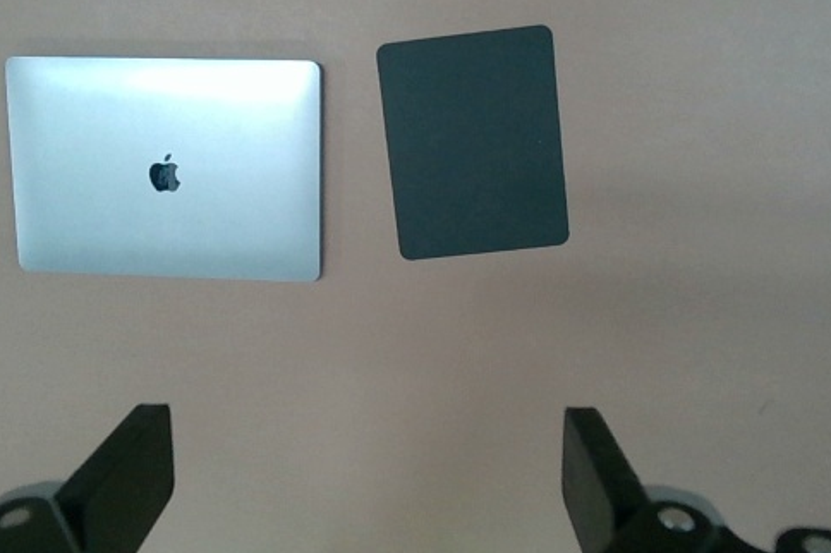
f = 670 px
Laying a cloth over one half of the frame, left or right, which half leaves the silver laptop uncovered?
right
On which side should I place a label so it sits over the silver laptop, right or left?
left
